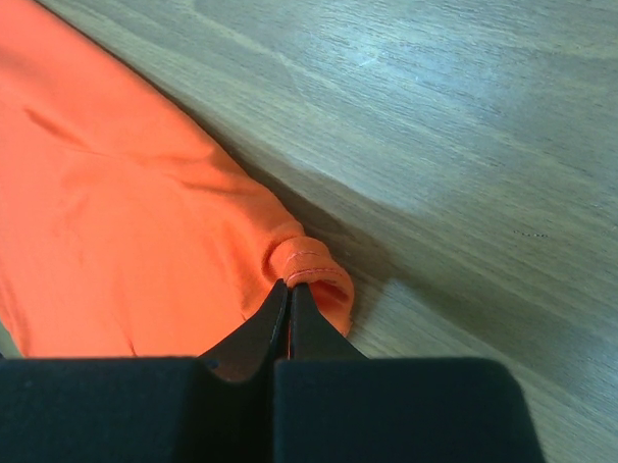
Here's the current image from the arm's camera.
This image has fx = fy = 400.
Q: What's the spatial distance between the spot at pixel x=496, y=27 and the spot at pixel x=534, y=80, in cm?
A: 2.1 cm
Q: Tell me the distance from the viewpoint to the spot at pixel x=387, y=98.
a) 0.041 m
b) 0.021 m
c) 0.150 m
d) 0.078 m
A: c
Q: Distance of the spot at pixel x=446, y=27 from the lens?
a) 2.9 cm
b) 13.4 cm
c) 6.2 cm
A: b
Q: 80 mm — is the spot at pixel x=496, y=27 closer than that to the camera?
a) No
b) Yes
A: a
